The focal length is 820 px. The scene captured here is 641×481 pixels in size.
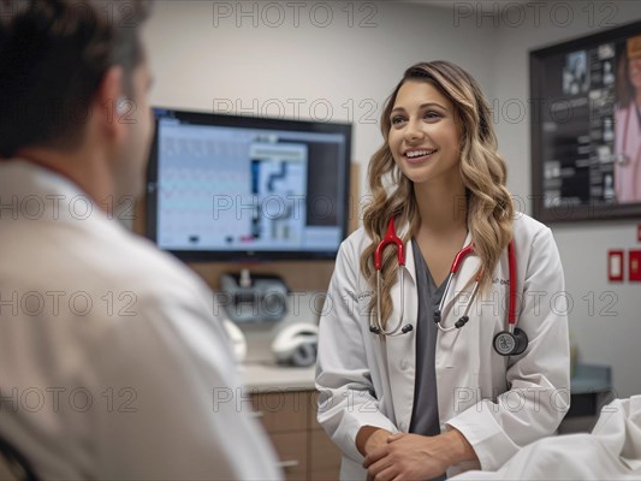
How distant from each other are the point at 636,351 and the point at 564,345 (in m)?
1.89

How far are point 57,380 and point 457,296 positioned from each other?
1187mm

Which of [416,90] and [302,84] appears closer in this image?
[416,90]

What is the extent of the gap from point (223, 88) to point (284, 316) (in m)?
1.04

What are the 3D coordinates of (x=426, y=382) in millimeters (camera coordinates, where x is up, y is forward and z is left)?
(-309, 1766, -229)

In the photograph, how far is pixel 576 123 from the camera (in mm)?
3701

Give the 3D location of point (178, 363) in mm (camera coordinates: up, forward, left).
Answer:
(-101, 673, 117)

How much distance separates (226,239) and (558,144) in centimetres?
160

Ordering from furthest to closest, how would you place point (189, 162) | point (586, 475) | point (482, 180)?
point (189, 162)
point (482, 180)
point (586, 475)

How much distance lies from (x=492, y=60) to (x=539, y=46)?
1.02 ft

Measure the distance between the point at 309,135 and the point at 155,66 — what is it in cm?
71

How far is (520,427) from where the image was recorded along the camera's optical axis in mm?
1668

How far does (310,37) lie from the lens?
3710 millimetres

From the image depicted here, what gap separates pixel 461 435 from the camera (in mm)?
1628

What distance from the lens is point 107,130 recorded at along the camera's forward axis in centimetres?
76

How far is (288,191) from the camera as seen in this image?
3510 mm

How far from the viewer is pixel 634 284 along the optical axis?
3.38 m

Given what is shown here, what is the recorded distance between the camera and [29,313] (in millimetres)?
697

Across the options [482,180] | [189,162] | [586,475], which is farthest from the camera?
[189,162]

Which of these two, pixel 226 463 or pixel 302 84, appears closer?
pixel 226 463

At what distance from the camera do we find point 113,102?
29.6 inches

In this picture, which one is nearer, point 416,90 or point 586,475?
point 586,475

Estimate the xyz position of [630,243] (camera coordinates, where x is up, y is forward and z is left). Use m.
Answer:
(-0.01, 3.42, -1.30)
